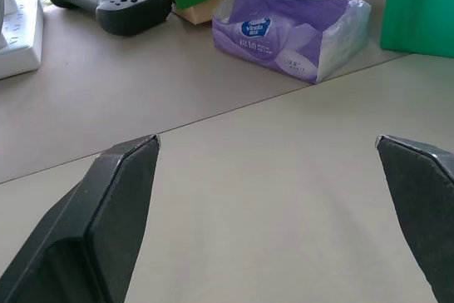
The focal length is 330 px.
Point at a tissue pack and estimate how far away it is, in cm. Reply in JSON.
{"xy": [303, 38], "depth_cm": 27.5}
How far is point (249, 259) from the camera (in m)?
0.17
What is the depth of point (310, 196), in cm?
19.6
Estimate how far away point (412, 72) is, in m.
0.28
